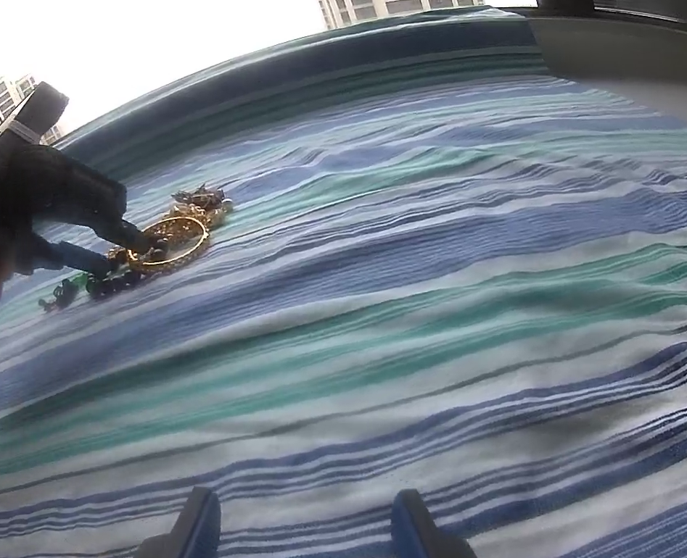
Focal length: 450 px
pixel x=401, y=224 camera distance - 27.6 cm
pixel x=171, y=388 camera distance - 19.3 cm
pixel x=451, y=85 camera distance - 66.9 cm
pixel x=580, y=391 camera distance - 13.6 cm
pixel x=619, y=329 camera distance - 15.6 cm
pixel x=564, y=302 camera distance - 17.8 cm
